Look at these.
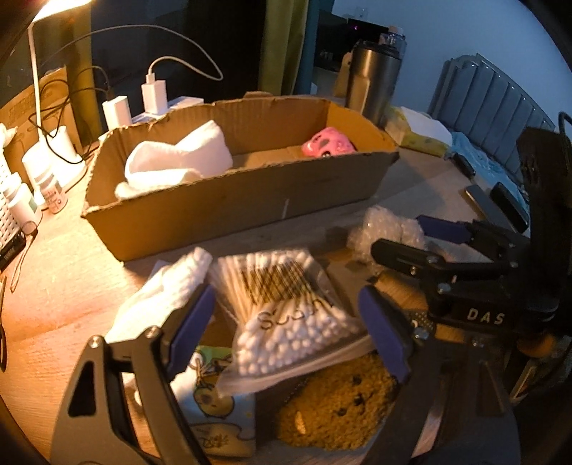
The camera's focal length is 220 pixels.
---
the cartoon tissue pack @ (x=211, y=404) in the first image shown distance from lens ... 79 mm.
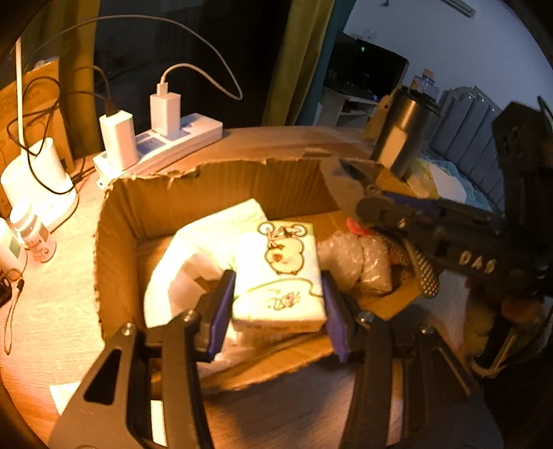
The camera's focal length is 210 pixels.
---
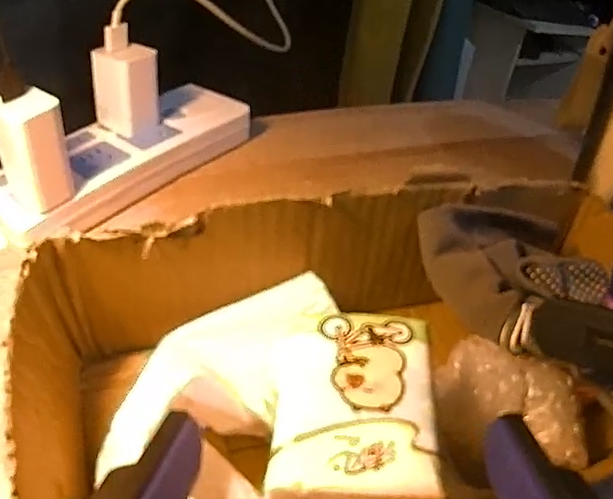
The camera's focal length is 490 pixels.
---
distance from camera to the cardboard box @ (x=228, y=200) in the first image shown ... 138 mm.
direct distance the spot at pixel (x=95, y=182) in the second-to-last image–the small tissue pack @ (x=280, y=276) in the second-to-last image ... 260 mm.
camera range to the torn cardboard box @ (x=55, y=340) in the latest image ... 163 mm.
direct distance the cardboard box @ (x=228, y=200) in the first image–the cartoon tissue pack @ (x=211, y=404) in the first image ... 120 mm.
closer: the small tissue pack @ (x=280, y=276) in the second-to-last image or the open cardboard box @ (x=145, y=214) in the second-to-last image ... The small tissue pack.
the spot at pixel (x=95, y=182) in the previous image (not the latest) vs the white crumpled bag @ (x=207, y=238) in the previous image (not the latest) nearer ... The white crumpled bag @ (x=207, y=238) in the previous image (not the latest).
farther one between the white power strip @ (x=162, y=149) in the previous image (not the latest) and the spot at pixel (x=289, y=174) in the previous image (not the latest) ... The white power strip @ (x=162, y=149) in the previous image (not the latest).
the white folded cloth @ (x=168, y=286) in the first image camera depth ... 110 mm.
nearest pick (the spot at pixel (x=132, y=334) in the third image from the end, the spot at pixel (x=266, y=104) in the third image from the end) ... The spot at pixel (x=132, y=334) in the third image from the end.
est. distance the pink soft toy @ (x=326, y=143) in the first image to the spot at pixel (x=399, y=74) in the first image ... 1930 mm.
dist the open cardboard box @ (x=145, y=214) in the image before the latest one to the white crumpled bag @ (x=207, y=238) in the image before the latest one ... 55 mm.
